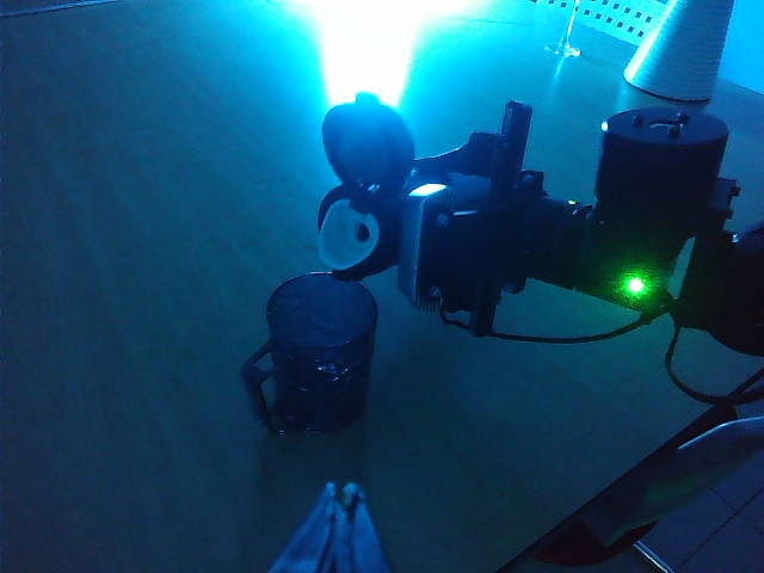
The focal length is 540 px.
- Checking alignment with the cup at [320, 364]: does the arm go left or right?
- left
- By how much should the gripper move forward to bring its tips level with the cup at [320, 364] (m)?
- 0.230 m
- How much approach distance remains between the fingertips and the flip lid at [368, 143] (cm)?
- 25.8 cm
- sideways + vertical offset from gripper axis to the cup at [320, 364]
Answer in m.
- 0.041 m to the left / 0.143 m down
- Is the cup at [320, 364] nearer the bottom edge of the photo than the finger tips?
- no
